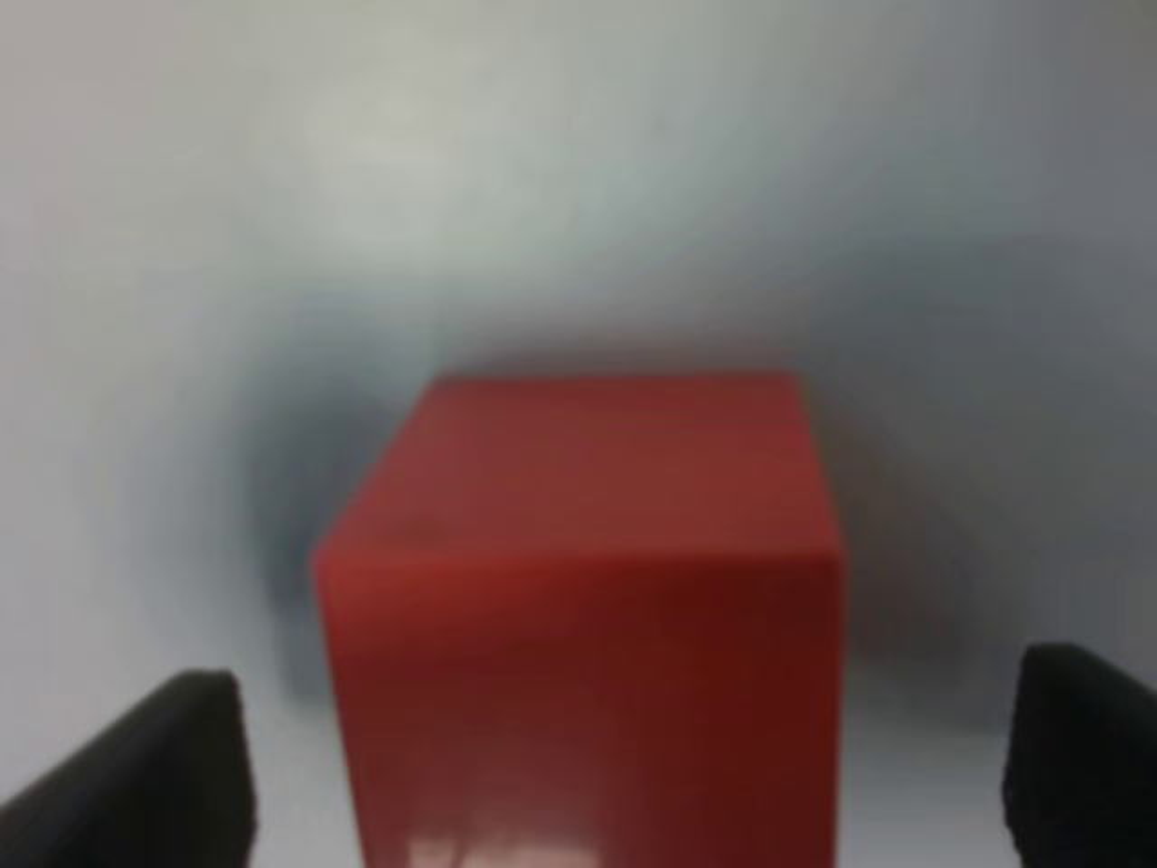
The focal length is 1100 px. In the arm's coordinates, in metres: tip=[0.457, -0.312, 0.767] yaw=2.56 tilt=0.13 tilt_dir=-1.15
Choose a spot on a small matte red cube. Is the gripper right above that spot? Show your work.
Small matte red cube: pixel (581, 579)
Going straight down, the gripper lands at: (605, 709)
Gap right in the image ≈ -0.001 m
Gap up in the image ≈ 0.028 m
Image right, in the arm's axes = (cos(yaw), sin(yaw)) = (cos(2.56), sin(2.56)) = (-0.836, 0.549)
Image up, in the arm's axes = (-sin(yaw), cos(yaw)) = (-0.549, -0.836)
Move = gap right × image right + gap up × image up = -0.001 × (-0.836, 0.549) + 0.028 × (-0.549, -0.836) = (-0.015, -0.024) m
New position = tip + move = (0.457, -0.312) + (-0.015, -0.024) = (0.442, -0.336) m
Length of the move = √((-0.015)² + (-0.024)²) = 0.028 m
Lined up (within 0.02 m)? 0.028 ≥ 0.02, so no
